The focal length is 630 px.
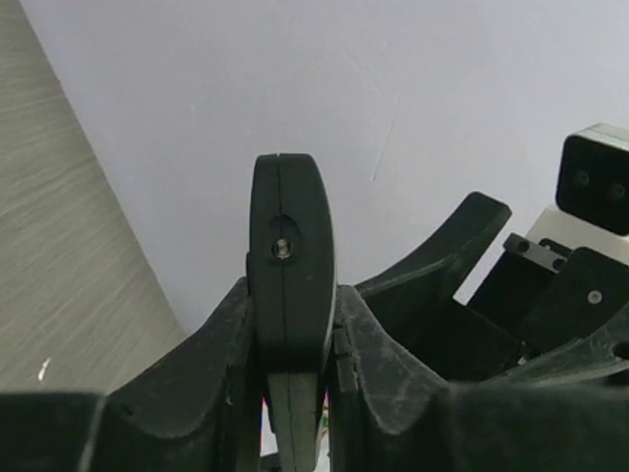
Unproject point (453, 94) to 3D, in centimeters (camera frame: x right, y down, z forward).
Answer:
(17.1, -17.5, 77.2)

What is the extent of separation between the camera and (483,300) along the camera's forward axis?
0.306 metres

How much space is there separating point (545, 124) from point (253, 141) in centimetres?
36.4

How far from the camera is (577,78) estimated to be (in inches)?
29.93

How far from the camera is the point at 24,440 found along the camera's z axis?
0.033 meters

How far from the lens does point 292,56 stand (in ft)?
2.513

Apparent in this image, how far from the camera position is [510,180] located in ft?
2.625

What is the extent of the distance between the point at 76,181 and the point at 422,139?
16.52 inches

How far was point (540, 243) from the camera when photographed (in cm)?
30.5

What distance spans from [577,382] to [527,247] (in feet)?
0.300

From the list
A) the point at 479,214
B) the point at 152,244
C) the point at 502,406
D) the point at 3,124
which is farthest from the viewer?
the point at 152,244

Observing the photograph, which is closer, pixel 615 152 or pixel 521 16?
pixel 615 152

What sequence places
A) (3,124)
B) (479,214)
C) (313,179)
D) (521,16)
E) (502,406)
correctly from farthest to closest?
1. (521,16)
2. (3,124)
3. (479,214)
4. (313,179)
5. (502,406)

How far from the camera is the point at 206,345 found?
0.331ft

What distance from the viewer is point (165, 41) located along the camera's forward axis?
76.3cm

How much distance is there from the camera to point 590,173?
11.59 inches

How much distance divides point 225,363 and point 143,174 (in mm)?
751

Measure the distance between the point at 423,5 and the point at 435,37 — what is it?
4.0 cm

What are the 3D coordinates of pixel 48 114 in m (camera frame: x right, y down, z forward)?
(-0.303, -0.139, 0.710)

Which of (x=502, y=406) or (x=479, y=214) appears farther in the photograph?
(x=479, y=214)

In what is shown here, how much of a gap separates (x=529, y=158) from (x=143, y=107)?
488 mm

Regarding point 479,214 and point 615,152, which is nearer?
point 615,152

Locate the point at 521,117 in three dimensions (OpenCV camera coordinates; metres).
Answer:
(0.256, -0.147, 0.777)
